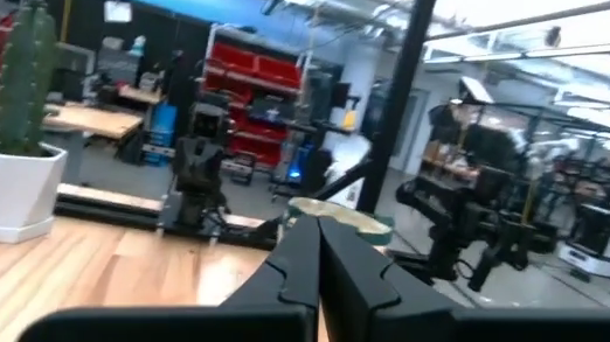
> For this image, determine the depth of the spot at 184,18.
4.78m.
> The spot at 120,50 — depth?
4.63m.
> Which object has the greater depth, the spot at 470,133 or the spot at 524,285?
The spot at 470,133.
